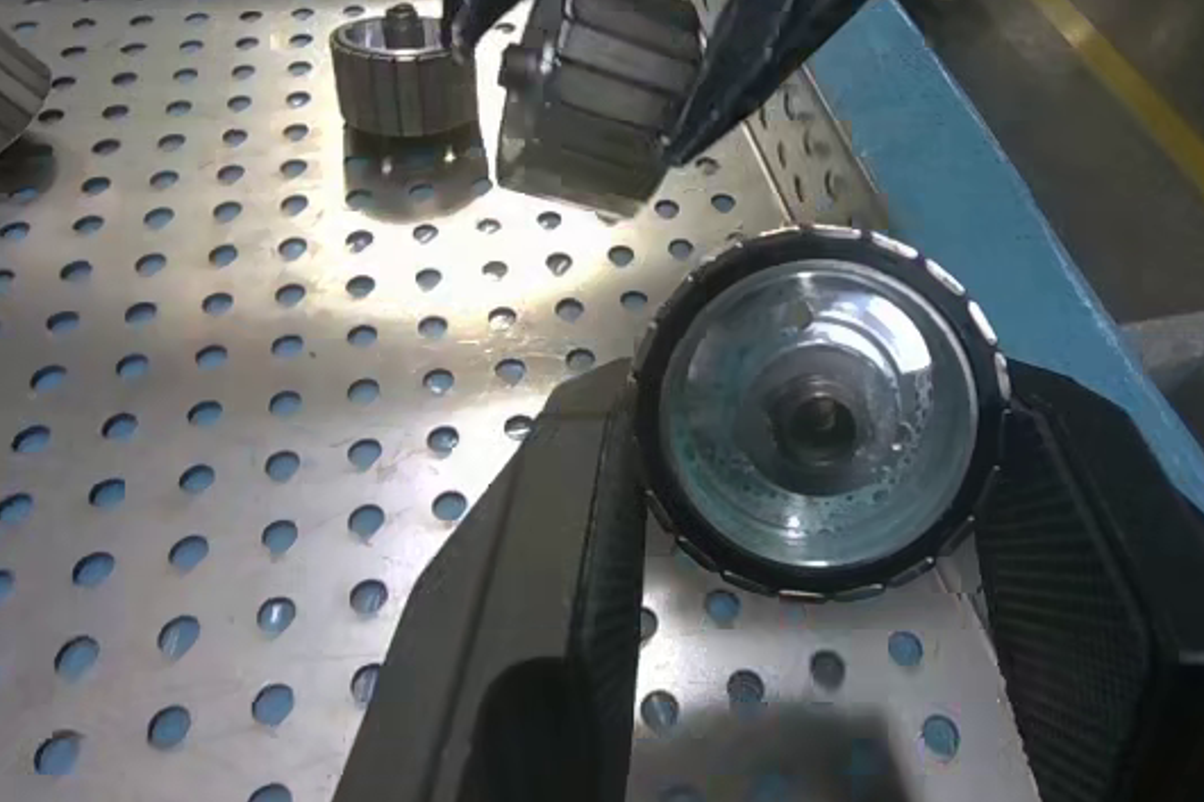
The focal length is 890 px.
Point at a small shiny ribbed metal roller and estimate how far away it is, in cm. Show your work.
Position in the image: (400, 85)
Edge pixels: (398, 5), (408, 134)
Size in the image = sqrt((408 - 398)**2 + (134 - 5)**2) = 129 px
Real size ~ 3.2 cm
Distance from the camera = focal length * real size / size in the image = 890 * 3.2 / 129 = 22.1 cm
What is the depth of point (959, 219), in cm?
21.4
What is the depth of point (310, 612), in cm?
14.4
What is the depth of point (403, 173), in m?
0.222
